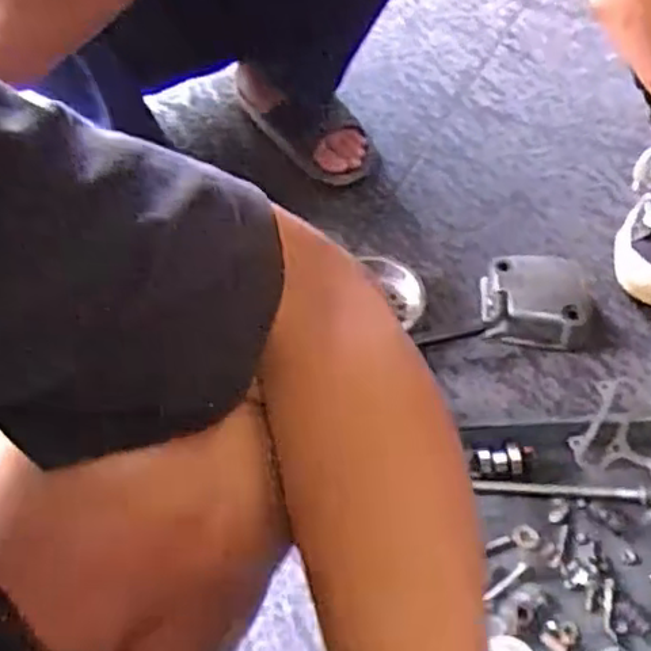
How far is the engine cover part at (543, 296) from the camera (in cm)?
91.9
